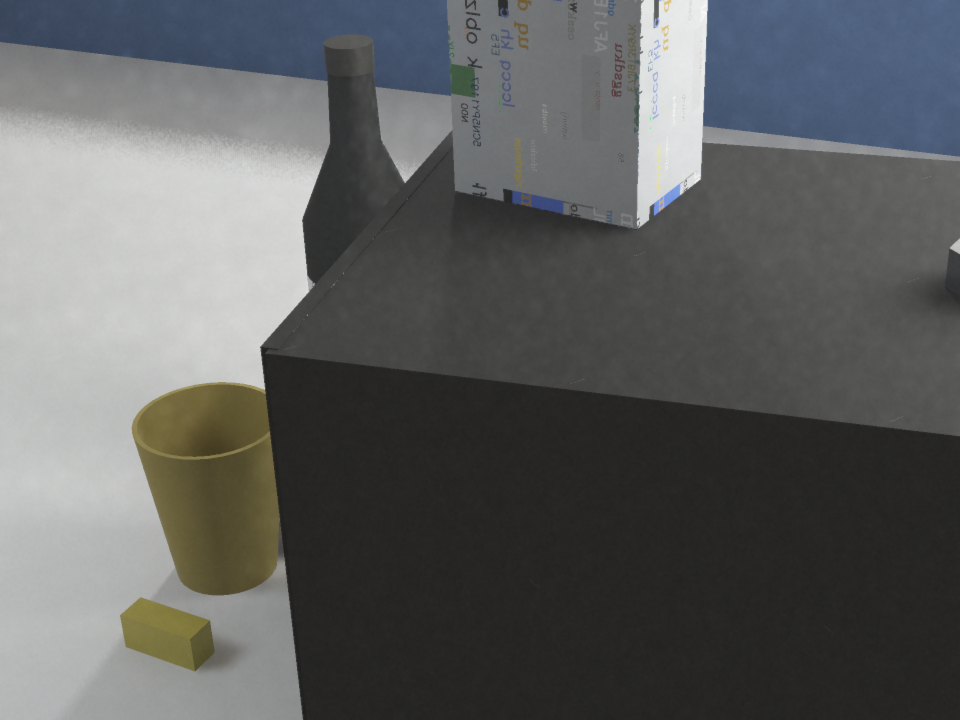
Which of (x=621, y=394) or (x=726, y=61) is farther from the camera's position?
(x=726, y=61)

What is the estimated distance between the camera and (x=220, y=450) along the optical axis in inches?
38.35

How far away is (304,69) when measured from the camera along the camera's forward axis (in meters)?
1.821

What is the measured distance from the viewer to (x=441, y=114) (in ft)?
5.578

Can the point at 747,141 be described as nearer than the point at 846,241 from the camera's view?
No

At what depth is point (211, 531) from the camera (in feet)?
2.998

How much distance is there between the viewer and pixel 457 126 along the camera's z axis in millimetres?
689

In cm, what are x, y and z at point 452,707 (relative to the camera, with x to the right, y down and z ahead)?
(-1.1, 14.3, 63.2)

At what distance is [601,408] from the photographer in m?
0.543

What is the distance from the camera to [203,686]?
871 mm

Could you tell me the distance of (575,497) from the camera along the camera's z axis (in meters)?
0.564

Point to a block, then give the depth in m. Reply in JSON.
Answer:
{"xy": [167, 633], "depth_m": 0.879}

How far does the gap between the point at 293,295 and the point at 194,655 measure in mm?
487

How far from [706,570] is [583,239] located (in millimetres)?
163

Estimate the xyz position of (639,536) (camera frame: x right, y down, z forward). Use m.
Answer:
(0.059, 0.065, 0.564)

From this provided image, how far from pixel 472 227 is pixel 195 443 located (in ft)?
1.191

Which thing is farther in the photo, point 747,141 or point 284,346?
point 747,141

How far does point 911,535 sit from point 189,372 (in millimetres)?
767
